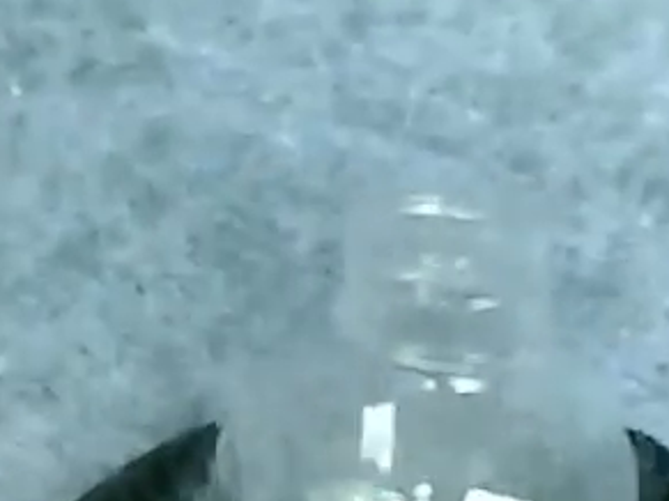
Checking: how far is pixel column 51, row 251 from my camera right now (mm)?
About 116 millimetres from the camera.
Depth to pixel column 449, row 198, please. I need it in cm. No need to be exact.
11 centimetres from the camera.
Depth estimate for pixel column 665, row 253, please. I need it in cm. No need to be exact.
Roughly 11 centimetres from the viewpoint.
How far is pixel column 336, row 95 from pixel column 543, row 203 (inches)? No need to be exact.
It's about 1 inch.
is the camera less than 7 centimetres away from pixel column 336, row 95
no
